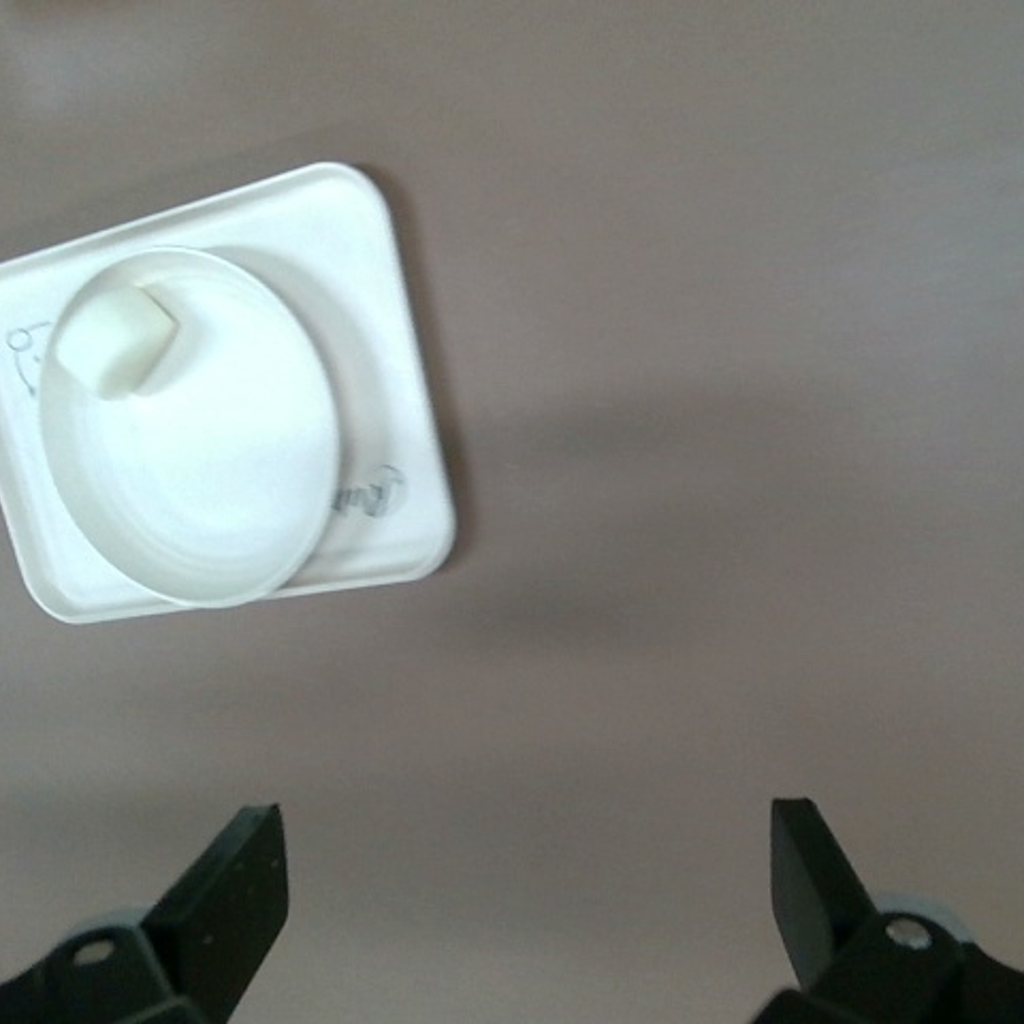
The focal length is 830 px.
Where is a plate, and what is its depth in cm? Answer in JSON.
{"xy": [197, 478], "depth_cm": 48.1}
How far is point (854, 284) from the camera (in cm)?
36.7
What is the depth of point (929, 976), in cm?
9.6
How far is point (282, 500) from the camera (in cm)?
46.6
